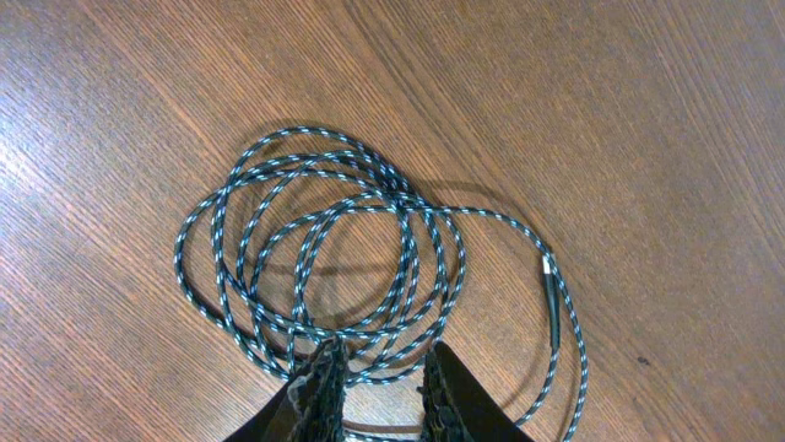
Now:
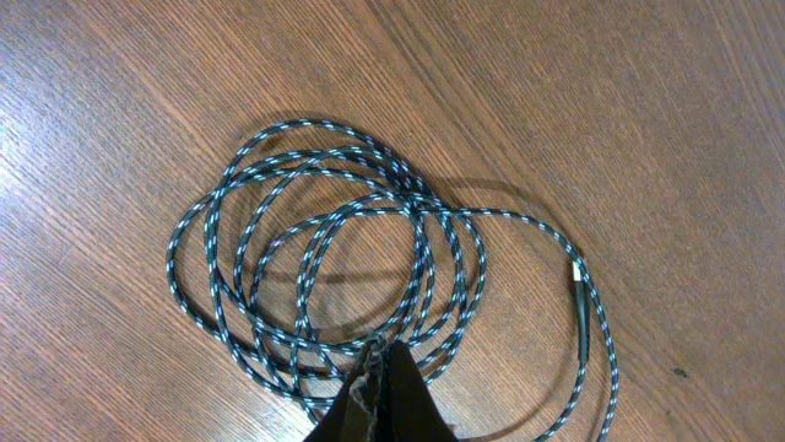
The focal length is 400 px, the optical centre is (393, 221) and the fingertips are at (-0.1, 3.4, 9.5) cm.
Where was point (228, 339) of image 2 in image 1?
[231, 324]
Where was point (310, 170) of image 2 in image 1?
[308, 171]
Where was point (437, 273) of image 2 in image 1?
[421, 266]
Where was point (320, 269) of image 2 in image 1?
[315, 262]
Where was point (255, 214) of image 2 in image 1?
[257, 210]
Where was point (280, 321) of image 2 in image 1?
[278, 310]
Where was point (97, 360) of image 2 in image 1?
[105, 347]
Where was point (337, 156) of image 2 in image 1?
[332, 159]
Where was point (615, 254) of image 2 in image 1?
[580, 251]
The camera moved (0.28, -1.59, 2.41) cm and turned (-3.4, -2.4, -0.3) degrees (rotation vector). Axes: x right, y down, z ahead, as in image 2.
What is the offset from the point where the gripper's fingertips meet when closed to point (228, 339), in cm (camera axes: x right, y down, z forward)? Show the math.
Same point in image 1: (231, 324)
Lens distortion: small
Without the rotation = (231, 324) rotated by (3.4, 2.4, 0.3) degrees = (252, 297)
Shift in y = 297 - 339 = -42 px
Pixels from centre = 297 - 221 = 76 px
Depth = (focal length · move down - pixels from centre · move ahead) / shift = (400 · (-1.59) - 76 · 2.41) / (-42) = (-636 - 183.16) / (-42) = -819.16 / (-42) = 19.5 cm
Right of the camera = (x - centre x) · depth / focal length = (228 - 393) · 19.5 / 400 = -8.0 cm
Down from the camera = (y - centre y) · depth / focal length = (339 - 221) · 19.5 / 400 = 5.8 cm
Offset = (right, down, depth) - fingertips = (-8.0, 5.8, 19.5) - (-0.1, 3.4, 9.5) = (-7.9, 2.4, 10.0) cm
Between the fingers? no
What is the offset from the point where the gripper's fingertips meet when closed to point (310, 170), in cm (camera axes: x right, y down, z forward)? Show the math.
Same point in image 1: (308, 171)
Lens distortion: small
Without the rotation = (308, 171) rotated by (3.4, 2.4, 0.3) degrees = (325, 147)
Shift in y = 147 - 170 = -23 px
Pixels from centre = 147 - 221 = -74 px
Depth = (focal length · move down - pixels from centre · move ahead) / shift = (400 · (-1.59) - (-74) · 2.41) / (-23) = (-636 - (-178.34)) / (-23) = -457.66 / (-23) = 19.9 cm
Right of the camera = (x - centre x) · depth / focal length = (310 - 393) · 19.9 / 400 = -4.1 cm
Down from the camera = (y - centre y) · depth / focal length = (170 - 221) · 19.9 / 400 = -2.5 cm
Offset = (right, down, depth) - fingertips = (-4.1, -2.5, 19.9) - (-0.1, 3.4, 9.5) = (-4.0, -5.9, 10.4) cm
Between the fingers? no
